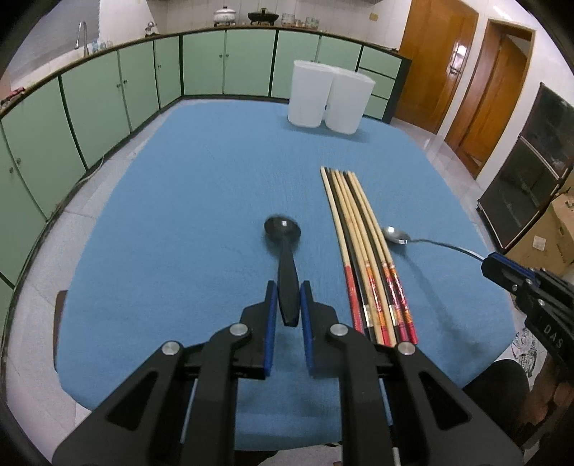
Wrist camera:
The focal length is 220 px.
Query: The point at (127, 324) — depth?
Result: roughly 0.140 meters
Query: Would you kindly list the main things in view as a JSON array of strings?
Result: ["table", "spoons", "chopsticks", "white containers", "green cabinets", "wooden doors", "black gripper fingers", "cables"]
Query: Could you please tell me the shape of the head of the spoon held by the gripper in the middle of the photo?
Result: The spoon's head is rounded, like a small oval bowl.
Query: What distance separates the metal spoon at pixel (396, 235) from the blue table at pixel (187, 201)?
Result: roughly 0.242 meters
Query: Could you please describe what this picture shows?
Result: A black gripper holds a dark spoon over a blue table with a row of chopsticks, another spoon and two white containers on it, in a room with green cabinets and wooden doors.
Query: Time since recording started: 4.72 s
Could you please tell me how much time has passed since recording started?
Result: It has been 4.72 s since recording started.
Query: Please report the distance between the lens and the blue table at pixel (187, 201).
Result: roughly 0.233 meters
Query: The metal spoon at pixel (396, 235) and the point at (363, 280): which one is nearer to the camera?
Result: the point at (363, 280)
